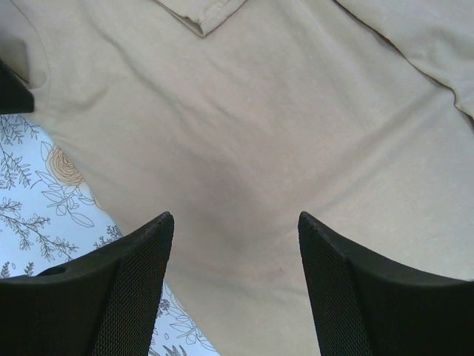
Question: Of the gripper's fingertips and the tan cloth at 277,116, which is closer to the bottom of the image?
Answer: The gripper's fingertips are closer to the bottom edge than the tan cloth at 277,116.

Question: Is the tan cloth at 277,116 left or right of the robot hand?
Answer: The tan cloth at 277,116? right.

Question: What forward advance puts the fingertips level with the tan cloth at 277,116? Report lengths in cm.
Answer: Roughly 10.5 centimetres.

